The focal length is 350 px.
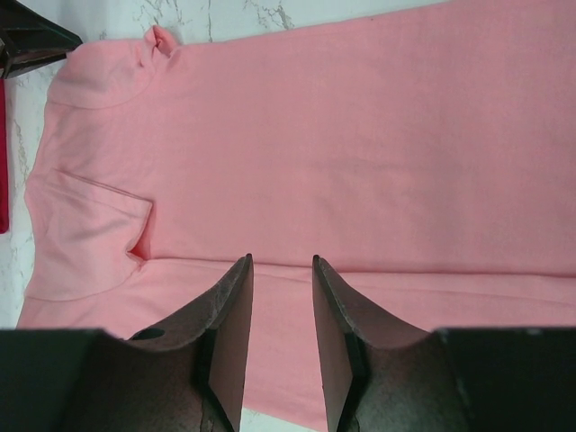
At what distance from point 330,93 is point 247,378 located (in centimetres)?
24.6

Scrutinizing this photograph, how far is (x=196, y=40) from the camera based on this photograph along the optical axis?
33.0 centimetres

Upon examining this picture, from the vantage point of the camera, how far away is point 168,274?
1.133 feet

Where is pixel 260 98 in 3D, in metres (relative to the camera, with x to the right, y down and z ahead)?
(-0.022, -0.100, 0.297)

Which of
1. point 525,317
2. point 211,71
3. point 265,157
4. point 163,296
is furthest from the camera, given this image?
point 163,296

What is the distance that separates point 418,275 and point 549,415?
22.3 cm

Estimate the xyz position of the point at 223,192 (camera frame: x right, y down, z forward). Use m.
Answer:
(-0.056, -0.022, 0.315)

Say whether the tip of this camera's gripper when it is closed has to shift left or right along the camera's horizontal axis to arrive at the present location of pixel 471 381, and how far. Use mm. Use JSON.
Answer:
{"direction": "right", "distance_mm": 18}

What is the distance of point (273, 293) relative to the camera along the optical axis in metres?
0.292

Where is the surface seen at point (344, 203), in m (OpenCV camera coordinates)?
(0.043, -0.010, 0.264)

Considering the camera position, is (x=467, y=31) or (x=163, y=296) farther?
(x=163, y=296)

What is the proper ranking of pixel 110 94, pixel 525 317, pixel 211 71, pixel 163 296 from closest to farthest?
1. pixel 525 317
2. pixel 211 71
3. pixel 163 296
4. pixel 110 94

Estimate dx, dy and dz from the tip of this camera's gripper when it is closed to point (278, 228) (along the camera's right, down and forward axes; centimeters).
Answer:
(-0.4, -1.1, 14.1)

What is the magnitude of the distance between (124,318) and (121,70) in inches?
10.54

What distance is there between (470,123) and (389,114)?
0.053 m

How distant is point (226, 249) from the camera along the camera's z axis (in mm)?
314

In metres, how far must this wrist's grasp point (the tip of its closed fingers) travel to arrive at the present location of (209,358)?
0.083

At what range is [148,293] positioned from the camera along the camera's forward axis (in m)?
0.359

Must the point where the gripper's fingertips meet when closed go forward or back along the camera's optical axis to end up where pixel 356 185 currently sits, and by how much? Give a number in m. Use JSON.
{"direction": "forward", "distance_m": 0.111}

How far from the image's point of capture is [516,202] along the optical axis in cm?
21.4

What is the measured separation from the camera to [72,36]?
0.387 m

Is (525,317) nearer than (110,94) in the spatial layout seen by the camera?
Yes

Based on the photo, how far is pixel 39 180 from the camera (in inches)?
17.73

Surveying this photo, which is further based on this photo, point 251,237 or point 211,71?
point 211,71

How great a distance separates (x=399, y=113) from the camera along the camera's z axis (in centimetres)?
24.6

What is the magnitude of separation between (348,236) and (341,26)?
15.9 cm

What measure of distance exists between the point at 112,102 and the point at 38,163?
15.6cm
